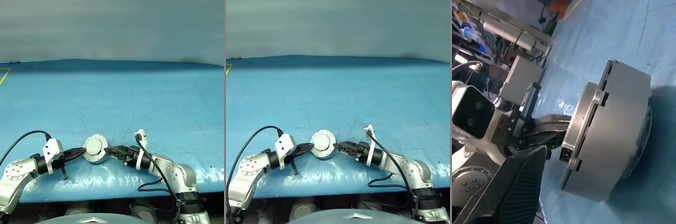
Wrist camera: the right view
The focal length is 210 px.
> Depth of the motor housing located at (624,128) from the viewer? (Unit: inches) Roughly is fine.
The distance from the camera to the motor housing located at (624,128) is 5 in.
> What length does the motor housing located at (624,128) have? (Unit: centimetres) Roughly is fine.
The physical length of the motor housing located at (624,128) comes to roughly 9 cm.
